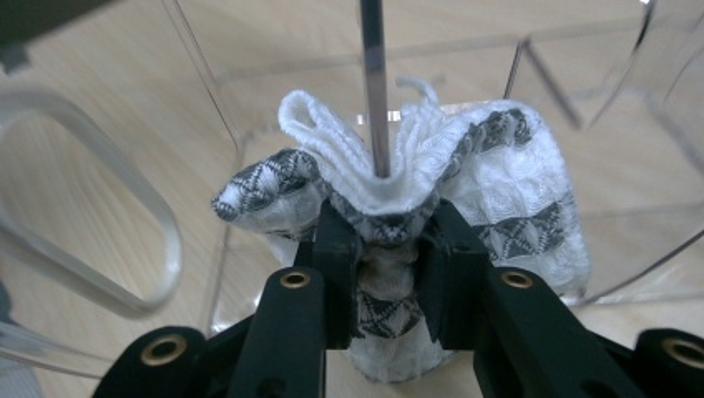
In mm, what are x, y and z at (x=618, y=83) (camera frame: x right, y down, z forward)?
(159, -69, 214)

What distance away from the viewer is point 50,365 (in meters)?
0.157

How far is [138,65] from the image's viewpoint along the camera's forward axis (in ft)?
0.933

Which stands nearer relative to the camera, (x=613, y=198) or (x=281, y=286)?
(x=281, y=286)

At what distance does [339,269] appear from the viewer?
7.4 cm

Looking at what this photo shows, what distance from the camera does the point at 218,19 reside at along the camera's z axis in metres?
0.312

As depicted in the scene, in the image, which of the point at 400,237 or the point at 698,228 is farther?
the point at 698,228

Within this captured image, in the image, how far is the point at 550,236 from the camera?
97mm

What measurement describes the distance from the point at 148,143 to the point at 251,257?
0.118 m

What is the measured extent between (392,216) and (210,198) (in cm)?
14.6

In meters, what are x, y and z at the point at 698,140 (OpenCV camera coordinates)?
(0.178, -0.030, 0.185)

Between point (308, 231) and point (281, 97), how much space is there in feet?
0.540

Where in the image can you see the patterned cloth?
[498,191]

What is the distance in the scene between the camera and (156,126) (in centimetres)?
23.9

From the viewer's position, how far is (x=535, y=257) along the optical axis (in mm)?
98

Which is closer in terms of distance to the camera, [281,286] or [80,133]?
[281,286]

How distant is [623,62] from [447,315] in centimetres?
23.8

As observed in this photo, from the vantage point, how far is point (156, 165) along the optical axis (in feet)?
0.717
